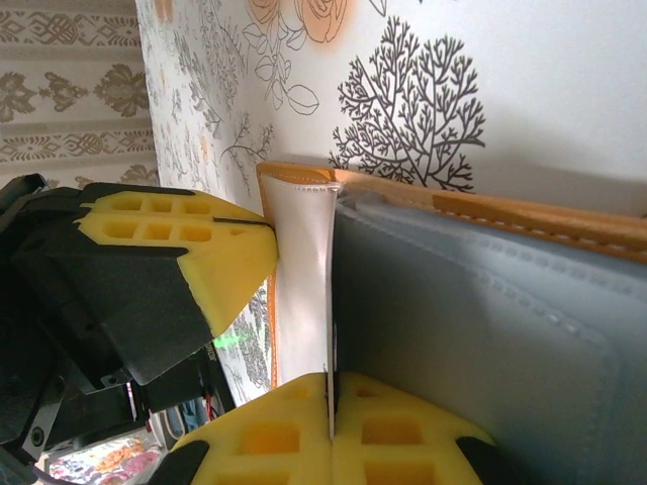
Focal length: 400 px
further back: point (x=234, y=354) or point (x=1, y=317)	Point (x=234, y=354).
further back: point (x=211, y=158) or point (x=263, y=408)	Point (x=211, y=158).
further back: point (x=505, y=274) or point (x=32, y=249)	Point (x=32, y=249).
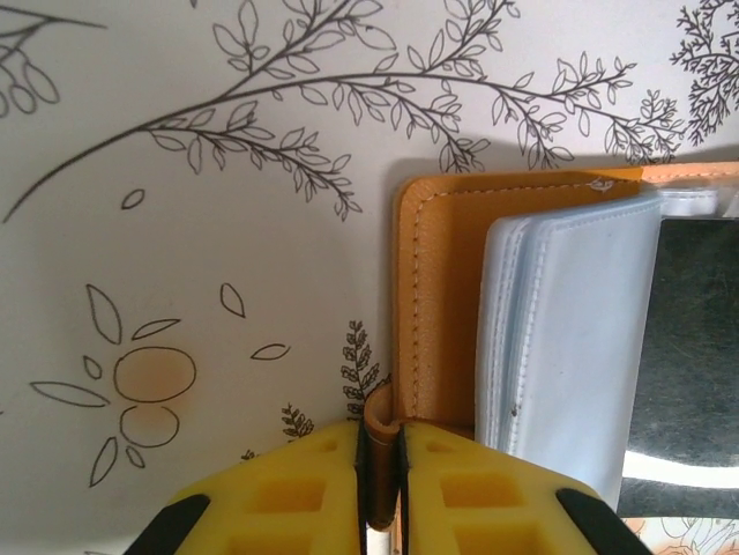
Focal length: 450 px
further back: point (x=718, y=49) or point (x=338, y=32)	Point (x=718, y=49).
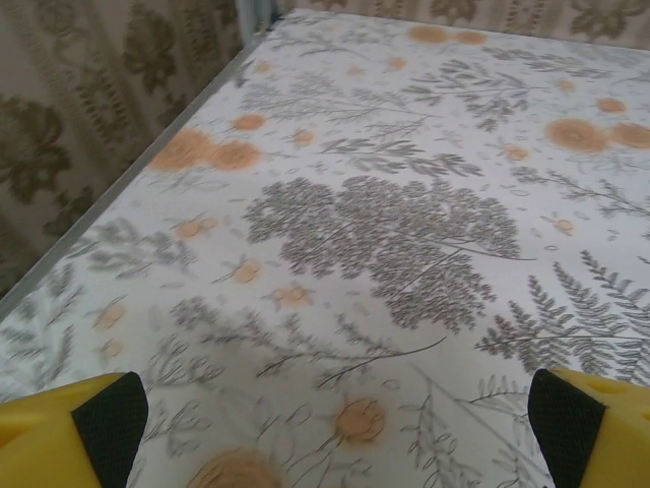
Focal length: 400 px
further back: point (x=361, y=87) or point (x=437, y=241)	Point (x=361, y=87).
